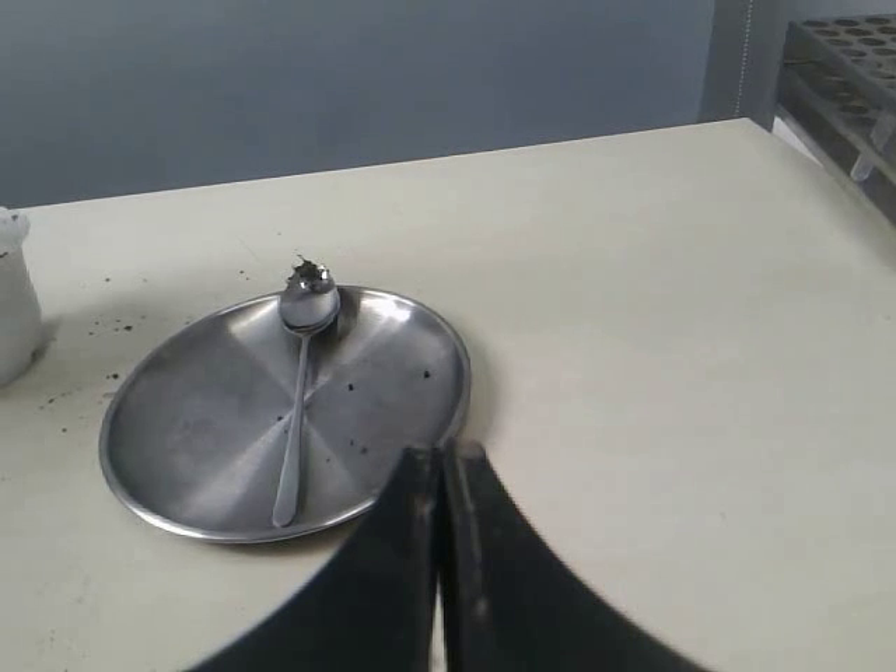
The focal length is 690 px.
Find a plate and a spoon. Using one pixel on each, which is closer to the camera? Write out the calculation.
Plate: at (198, 420), depth: about 40.0 cm
Spoon: at (310, 300), depth: about 44.3 cm
Depths: 40.0 < 44.3
Closer to the camera: plate
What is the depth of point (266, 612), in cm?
30.7
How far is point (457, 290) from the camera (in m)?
0.50
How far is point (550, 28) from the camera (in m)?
0.85
